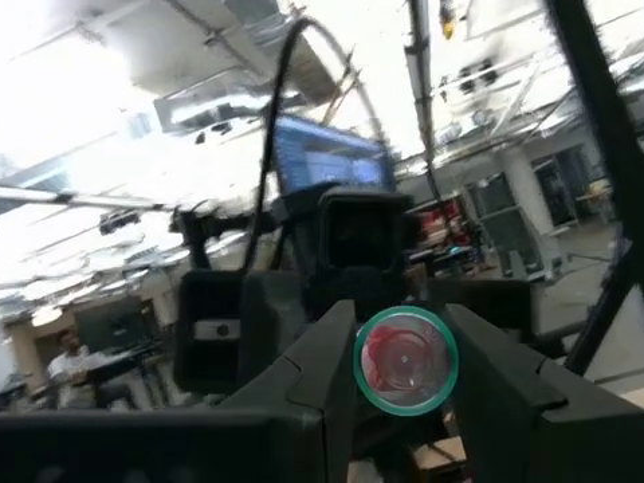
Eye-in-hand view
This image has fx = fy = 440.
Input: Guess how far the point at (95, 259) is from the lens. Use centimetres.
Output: 509 centimetres
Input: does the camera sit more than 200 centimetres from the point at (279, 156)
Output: no
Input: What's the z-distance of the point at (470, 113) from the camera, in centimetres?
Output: 477 centimetres
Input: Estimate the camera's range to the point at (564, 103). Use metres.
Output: 4.66 metres
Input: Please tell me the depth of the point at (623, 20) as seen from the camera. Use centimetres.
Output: 383 centimetres
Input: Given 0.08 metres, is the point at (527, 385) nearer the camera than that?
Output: yes
